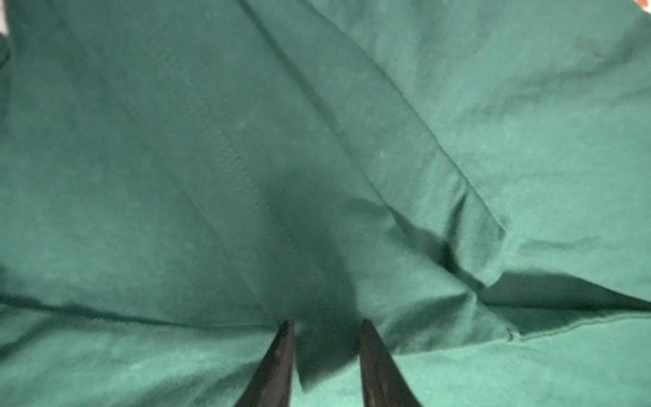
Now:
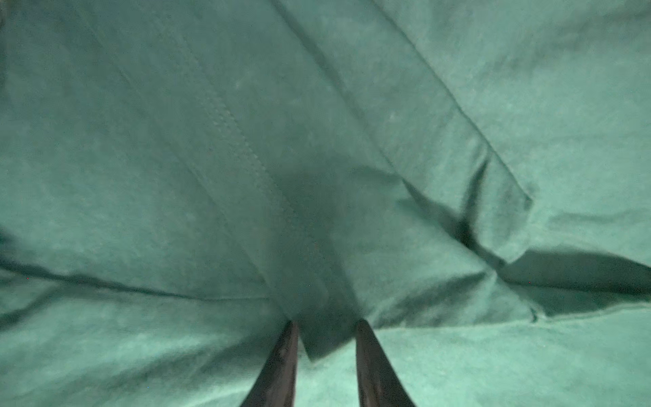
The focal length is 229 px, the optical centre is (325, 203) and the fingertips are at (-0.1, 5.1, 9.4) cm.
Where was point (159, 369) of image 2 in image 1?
[151, 401]
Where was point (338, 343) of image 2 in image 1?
[331, 368]
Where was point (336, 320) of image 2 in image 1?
[330, 345]
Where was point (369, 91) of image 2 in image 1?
[361, 131]
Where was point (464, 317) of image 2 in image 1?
[453, 338]
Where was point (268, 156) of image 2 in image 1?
[268, 191]
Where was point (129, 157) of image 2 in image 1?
[131, 188]
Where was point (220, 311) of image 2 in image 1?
[216, 339]
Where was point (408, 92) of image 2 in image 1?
[395, 132]
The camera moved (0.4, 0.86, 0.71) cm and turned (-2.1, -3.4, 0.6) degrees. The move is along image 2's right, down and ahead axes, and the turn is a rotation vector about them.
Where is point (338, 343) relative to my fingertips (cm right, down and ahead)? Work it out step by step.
In image 1: (331, 368)
Lens distortion: small, but non-square pixels can throw off triangulation
Depth by eye ≈ 9.5 cm
Right of the camera ≈ 0.5 cm
Down from the camera ≈ 5.4 cm
Offset = (right, down, depth) - fingertips = (0.5, 5.4, 9.5) - (-0.1, 5.1, 9.4) = (0.6, 0.3, 0.1) cm
Is that point where the fingertips would close? yes
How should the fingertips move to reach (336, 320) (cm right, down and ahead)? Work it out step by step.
In image 1: (330, 345)
Lens distortion: small, but non-square pixels can throw off triangulation
Depth by eye ≈ 9.6 cm
Right of the camera ≈ 0.4 cm
Down from the camera ≈ 4.6 cm
Offset = (right, down, depth) - fingertips = (0.4, 4.6, 9.6) - (-0.1, 5.1, 9.4) = (0.5, -0.5, 0.2) cm
Is that point where the fingertips would close? yes
